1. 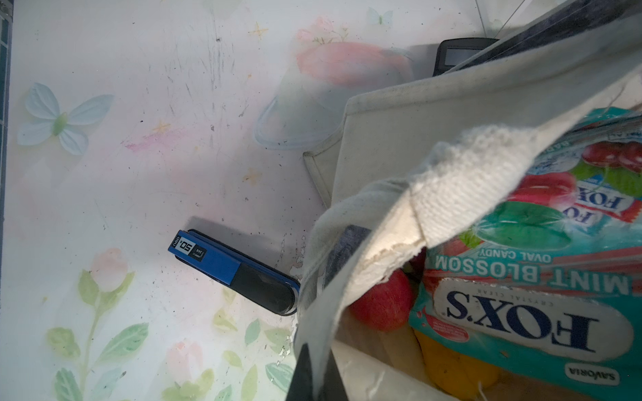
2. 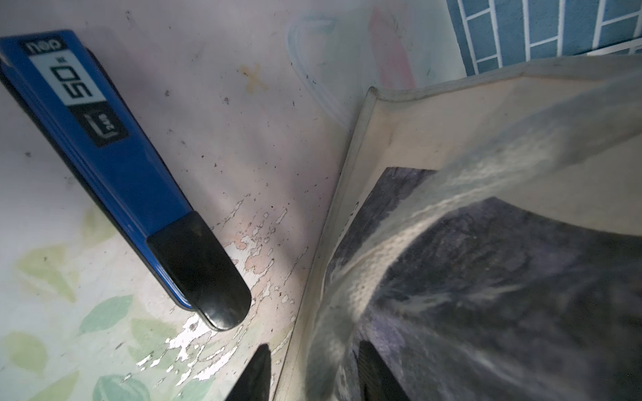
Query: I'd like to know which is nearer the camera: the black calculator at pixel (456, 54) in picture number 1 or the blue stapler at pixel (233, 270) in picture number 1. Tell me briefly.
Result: Looks like the blue stapler.
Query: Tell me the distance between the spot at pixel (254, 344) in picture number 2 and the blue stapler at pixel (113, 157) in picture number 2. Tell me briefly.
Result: About 17.5 cm apart.
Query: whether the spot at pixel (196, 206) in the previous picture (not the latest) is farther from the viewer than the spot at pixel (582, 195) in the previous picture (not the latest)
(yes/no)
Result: yes
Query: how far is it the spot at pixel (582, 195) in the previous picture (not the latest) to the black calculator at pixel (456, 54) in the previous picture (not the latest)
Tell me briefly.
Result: 26.5 cm
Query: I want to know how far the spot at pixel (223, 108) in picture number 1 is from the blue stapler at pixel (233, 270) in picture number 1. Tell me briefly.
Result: Around 21.7 cm, point to point.
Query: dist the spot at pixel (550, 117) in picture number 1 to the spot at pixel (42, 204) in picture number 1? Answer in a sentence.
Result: My estimate is 45.0 cm.
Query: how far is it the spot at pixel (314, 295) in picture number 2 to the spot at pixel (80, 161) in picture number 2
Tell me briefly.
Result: Around 19.9 cm.
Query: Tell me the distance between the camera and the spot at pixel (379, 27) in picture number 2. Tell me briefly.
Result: Estimated at 29.6 cm.
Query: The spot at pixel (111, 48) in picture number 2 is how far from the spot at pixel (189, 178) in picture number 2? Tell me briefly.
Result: About 7.4 cm, straight-line.
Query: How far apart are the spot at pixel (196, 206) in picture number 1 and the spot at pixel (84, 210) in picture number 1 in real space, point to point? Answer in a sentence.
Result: It's about 13.1 cm.
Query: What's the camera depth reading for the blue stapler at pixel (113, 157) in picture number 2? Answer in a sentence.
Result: It's about 9.7 cm away.
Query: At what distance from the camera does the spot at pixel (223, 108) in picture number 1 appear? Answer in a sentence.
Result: I'd estimate 32.6 cm.
